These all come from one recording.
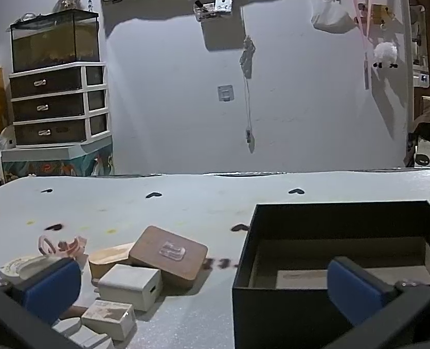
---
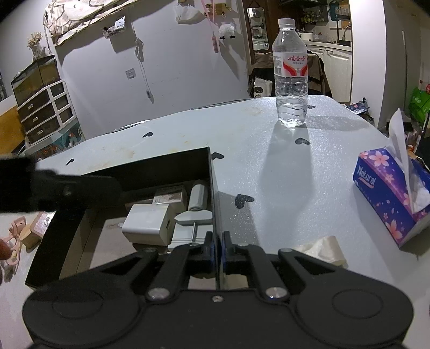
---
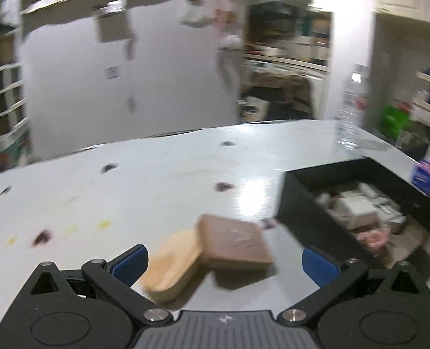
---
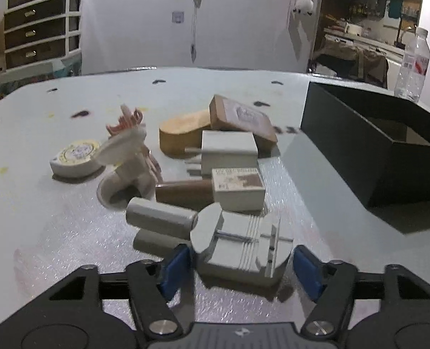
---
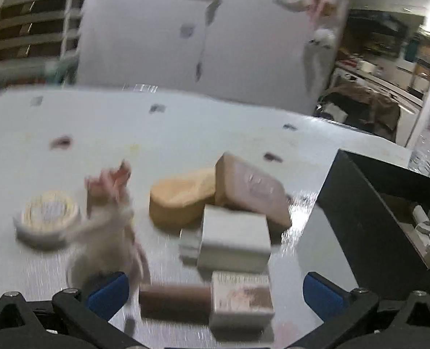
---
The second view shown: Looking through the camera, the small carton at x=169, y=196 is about 238 mm away.
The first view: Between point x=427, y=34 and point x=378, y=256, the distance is 3262 mm.
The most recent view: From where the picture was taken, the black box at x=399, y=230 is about 165 mm away.
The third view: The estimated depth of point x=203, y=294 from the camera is 202 mm.
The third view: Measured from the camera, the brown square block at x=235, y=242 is 224 mm away.
